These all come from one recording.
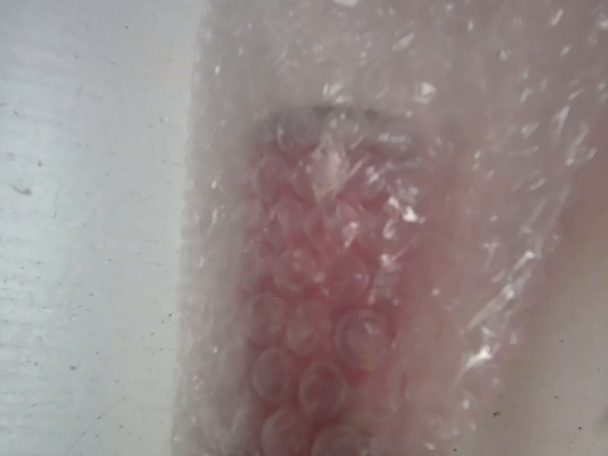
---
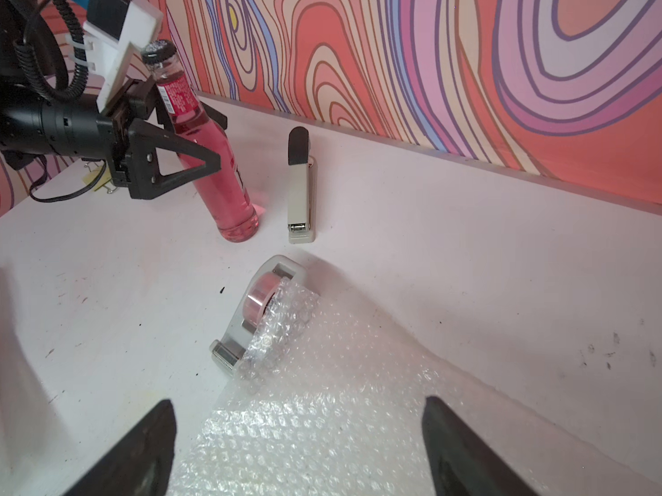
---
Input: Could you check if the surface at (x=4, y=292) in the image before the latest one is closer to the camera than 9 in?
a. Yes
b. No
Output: a
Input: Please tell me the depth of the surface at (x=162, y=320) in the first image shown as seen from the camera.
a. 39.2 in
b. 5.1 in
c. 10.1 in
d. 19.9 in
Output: b
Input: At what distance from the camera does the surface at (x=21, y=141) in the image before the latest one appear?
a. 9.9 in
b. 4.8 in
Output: b
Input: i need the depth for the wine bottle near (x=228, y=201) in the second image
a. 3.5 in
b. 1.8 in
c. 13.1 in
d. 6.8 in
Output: c
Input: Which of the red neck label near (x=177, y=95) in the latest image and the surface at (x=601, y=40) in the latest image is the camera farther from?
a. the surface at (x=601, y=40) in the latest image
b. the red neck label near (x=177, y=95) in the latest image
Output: a
